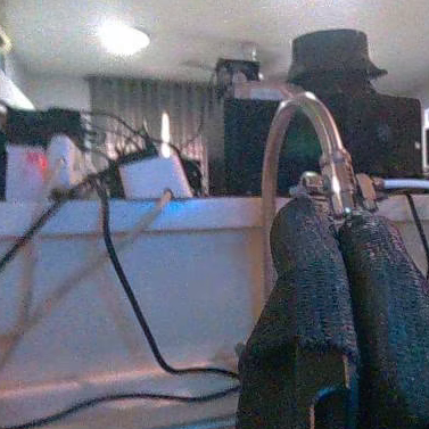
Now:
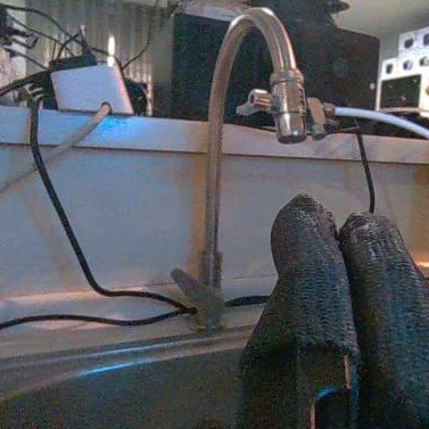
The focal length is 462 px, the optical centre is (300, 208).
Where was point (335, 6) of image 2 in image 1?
[374, 73]
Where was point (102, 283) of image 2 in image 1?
[170, 361]
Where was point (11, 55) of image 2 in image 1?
[84, 152]
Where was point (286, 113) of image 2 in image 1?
[337, 191]
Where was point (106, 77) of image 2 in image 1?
[167, 167]
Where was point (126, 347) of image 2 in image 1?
[196, 426]
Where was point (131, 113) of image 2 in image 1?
[190, 196]
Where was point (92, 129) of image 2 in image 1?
[157, 214]
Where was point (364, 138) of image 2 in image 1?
[415, 198]
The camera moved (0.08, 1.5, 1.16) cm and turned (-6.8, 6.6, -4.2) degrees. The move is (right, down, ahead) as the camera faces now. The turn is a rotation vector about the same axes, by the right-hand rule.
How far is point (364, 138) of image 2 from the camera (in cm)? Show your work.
In image 1: (415, 198)
Lens distortion: small
With the camera's turn undone = (415, 198) rotated by (6.8, -6.6, 4.2) degrees = (363, 150)
Shift in y = 150 - 138 = 12 px
Pixels from centre = 150 - 208 = -58 px
Depth = (focal length * move down - pixels from centre * move ahead) / shift = (462 * 1.5 - (-58) * 1.16) / 12 = (693 - (-67.28)) / 12 = 760.28 / 12 = 63.4 cm
